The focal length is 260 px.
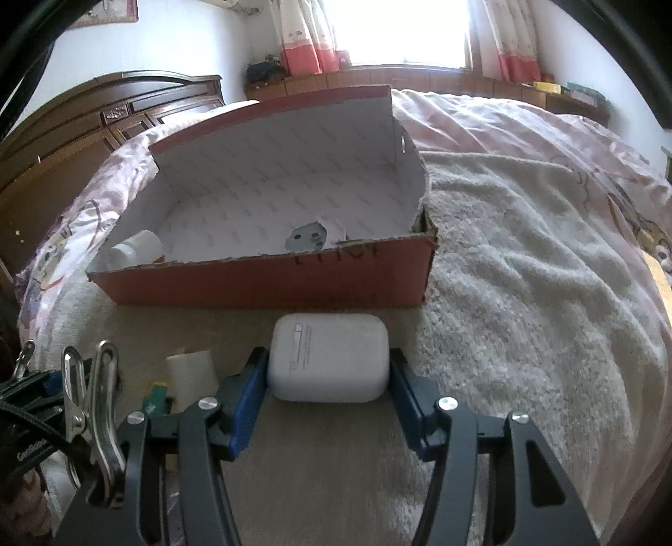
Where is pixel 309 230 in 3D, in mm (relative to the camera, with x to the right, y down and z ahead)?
(-11, -41, 183)

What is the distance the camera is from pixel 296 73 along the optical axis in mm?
1755

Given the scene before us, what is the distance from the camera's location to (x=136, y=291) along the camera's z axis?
0.16m

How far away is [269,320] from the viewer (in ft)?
0.50

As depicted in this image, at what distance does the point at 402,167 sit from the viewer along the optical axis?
0.651ft

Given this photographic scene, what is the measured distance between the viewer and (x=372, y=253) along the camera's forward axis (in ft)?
0.36

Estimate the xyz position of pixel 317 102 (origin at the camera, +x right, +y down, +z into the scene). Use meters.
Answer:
(-0.006, -0.164, 0.186)

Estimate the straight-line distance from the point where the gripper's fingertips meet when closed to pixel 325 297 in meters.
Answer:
0.03

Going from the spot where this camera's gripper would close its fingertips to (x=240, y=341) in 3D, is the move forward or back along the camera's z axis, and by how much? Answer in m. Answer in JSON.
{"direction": "forward", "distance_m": 0.019}

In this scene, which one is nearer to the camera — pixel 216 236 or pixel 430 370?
pixel 430 370

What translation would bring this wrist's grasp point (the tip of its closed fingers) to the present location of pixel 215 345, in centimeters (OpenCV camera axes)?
(-7.0, 0.0, 2.0)

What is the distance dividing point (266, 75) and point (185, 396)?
2604mm

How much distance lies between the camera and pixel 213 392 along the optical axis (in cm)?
11.4

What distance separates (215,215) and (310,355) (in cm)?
19.8

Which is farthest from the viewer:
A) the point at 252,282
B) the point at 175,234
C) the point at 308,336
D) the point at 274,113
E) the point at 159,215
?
the point at 159,215

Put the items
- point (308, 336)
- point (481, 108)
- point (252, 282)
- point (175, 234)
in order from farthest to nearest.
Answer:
point (481, 108) → point (175, 234) → point (252, 282) → point (308, 336)

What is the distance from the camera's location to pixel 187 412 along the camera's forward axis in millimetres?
68

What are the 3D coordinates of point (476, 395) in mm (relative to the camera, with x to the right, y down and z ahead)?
(76, 54, 104)

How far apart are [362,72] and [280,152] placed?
2.22 metres

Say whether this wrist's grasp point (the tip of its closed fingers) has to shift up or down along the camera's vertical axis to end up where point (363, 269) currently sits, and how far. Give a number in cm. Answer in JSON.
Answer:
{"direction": "up", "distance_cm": 4.5}

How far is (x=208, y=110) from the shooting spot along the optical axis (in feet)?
4.30

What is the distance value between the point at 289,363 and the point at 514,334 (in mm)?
124

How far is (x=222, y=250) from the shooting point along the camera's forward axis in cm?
20.0

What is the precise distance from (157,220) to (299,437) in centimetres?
28.3

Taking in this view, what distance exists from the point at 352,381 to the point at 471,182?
0.701 ft

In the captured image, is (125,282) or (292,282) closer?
(292,282)

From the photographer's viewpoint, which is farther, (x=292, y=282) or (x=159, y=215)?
(x=159, y=215)
